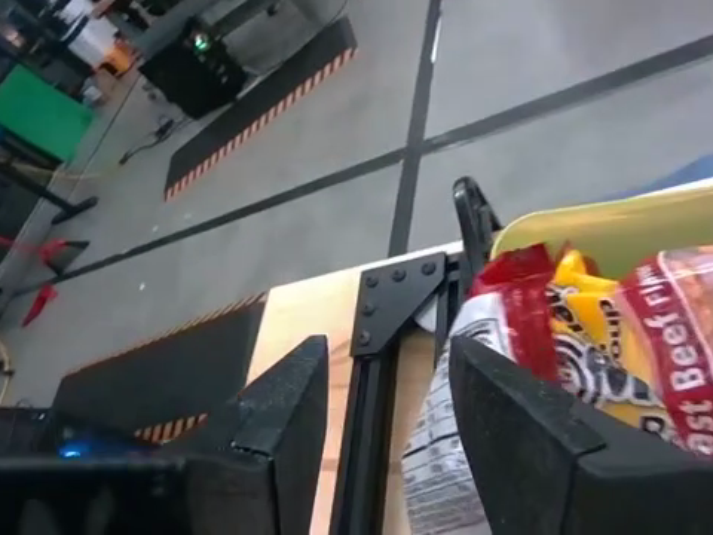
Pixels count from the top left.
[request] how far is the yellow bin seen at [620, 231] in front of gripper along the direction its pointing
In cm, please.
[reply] 8.9 cm.
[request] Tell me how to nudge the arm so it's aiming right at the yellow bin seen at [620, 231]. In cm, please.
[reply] 9.9 cm right and 0.6 cm up.
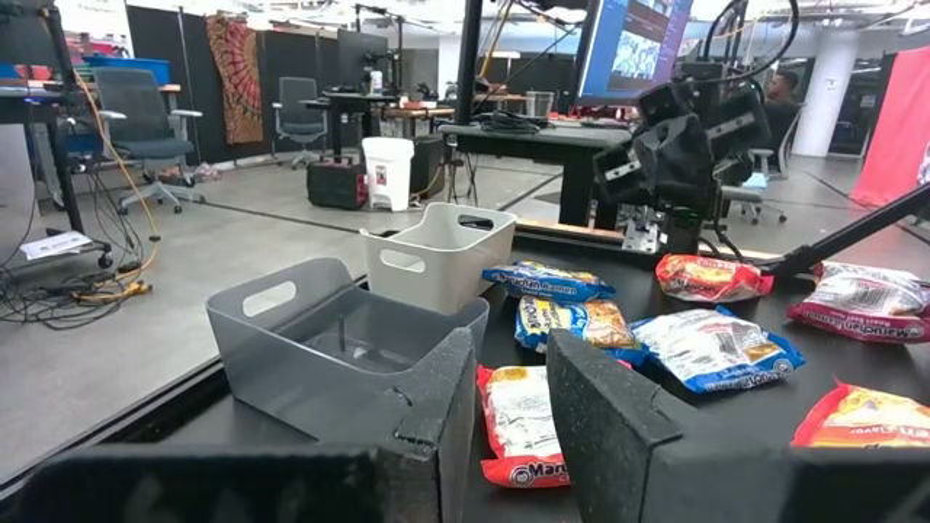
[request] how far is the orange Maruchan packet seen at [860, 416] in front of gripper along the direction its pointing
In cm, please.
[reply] 18.5 cm.
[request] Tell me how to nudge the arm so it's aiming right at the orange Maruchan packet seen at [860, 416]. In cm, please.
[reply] 27.4 cm right and 16.2 cm down.
